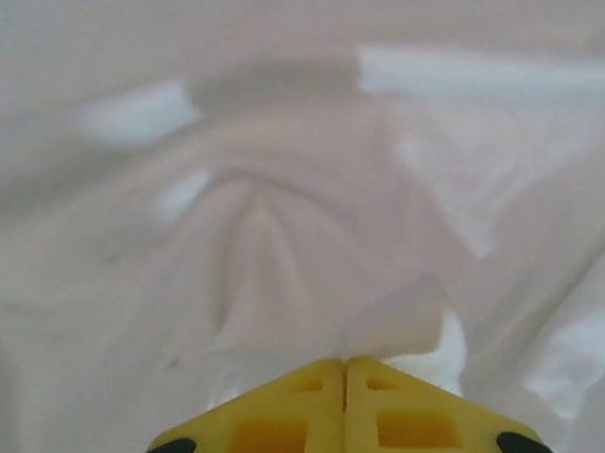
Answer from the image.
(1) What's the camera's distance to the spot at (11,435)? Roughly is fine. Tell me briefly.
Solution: The distance between the lens and the spot at (11,435) is 237 millimeters.
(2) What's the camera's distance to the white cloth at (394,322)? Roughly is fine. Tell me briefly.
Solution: The distance between the lens and the white cloth at (394,322) is 100 millimeters.
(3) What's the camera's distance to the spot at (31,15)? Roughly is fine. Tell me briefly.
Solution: The distance between the lens and the spot at (31,15) is 262 millimeters.
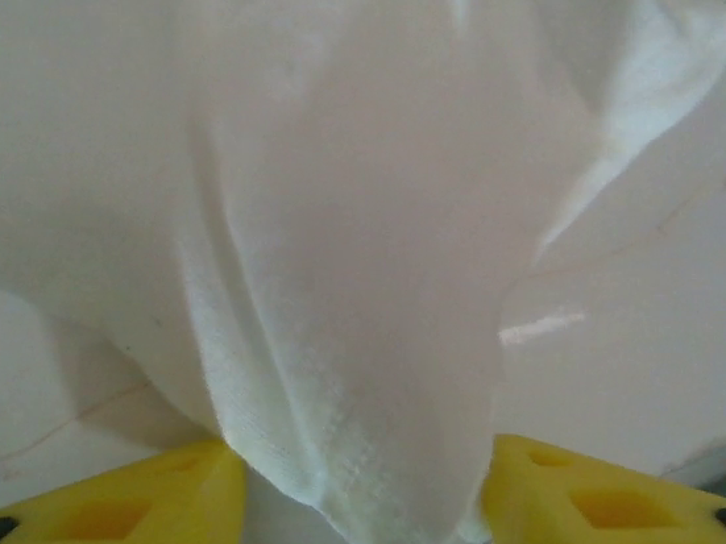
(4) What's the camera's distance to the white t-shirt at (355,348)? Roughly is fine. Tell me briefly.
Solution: The distance between the lens and the white t-shirt at (355,348) is 90 millimeters.
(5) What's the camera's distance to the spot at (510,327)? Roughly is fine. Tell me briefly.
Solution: The distance between the lens and the spot at (510,327) is 104 millimeters.
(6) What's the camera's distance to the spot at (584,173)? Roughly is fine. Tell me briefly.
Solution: The distance between the lens and the spot at (584,173) is 104 millimeters.
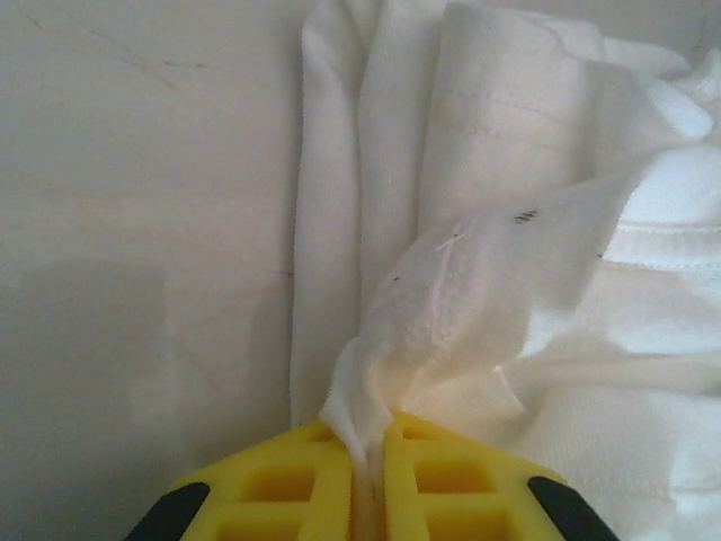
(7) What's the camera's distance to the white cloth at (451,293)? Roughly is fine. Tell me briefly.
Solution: The distance between the lens and the white cloth at (451,293) is 112 millimeters.
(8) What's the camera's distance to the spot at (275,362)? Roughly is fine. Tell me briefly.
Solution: The distance between the lens and the spot at (275,362) is 92 millimeters.
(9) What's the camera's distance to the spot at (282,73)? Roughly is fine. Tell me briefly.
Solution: The distance between the lens and the spot at (282,73) is 99 millimeters.
